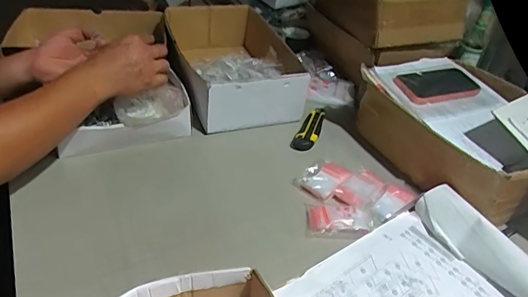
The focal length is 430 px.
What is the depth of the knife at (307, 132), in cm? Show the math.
Edges: (323, 109), (297, 150)
Actual span across the view: about 9.7 cm
Apparent span = sqrt((323 - 297)^2 + (150 - 109)^2) = 49 px
Distance = focal length * actual span / apparent span = 430 * 9.7 / 49 = 85.1 cm
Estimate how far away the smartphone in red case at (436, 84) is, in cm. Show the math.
Edges: (401, 91), (474, 81)
Actual span across the view: about 13.6 cm
Apparent span = sqrt((474 - 401)^2 + (91 - 81)^2) = 74 px
Distance = focal length * actual span / apparent span = 430 * 13.6 / 74 = 79.0 cm
